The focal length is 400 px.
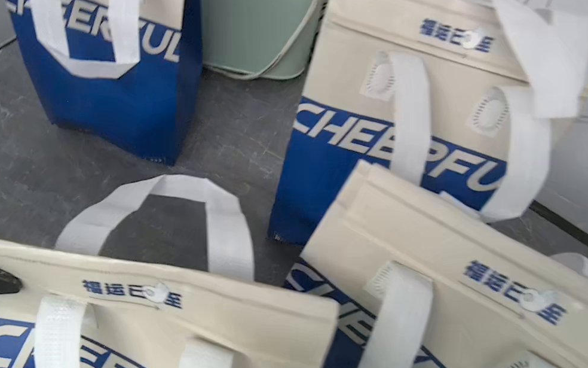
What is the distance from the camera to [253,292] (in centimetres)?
16.3

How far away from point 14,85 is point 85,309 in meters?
0.52

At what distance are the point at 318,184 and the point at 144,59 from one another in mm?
215

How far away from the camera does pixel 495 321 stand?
9.37 inches

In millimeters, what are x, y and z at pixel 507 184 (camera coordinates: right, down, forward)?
(140, 3, 305)

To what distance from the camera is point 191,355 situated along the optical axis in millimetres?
175

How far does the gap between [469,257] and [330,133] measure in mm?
171

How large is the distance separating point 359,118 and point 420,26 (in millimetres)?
73

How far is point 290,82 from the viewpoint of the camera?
0.65m

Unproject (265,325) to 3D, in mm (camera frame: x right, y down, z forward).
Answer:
(-13, 57, 167)

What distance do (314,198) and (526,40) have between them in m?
0.21

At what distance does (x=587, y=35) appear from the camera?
286mm

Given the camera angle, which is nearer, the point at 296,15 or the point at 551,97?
the point at 551,97

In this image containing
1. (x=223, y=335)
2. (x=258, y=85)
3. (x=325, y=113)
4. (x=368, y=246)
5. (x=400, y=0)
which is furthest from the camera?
(x=258, y=85)

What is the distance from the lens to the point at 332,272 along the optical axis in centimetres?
27.7

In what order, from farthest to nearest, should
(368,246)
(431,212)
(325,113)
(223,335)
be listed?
(325,113) → (368,246) → (431,212) → (223,335)

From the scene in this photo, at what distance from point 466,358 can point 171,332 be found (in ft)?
0.59

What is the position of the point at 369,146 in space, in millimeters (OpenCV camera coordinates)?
(62, -28, 376)

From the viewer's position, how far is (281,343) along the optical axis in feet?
0.56

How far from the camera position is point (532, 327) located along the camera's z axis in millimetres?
233

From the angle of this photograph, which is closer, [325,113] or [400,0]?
[400,0]

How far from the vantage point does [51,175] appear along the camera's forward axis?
0.48 metres

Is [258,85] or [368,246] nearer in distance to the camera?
[368,246]
